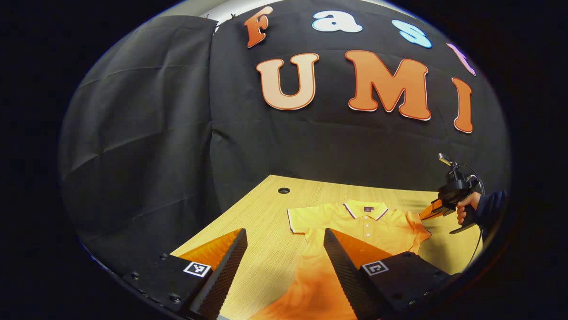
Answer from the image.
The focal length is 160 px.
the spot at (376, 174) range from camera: 63.1 centimetres
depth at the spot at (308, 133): 69.7 centimetres
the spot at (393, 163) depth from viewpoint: 57.2 centimetres
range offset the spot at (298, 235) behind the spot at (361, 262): 32.8 centimetres
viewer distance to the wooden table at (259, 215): 50.2 centimetres
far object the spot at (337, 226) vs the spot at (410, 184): the spot at (410, 184)
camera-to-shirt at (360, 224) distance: 41.4 centimetres
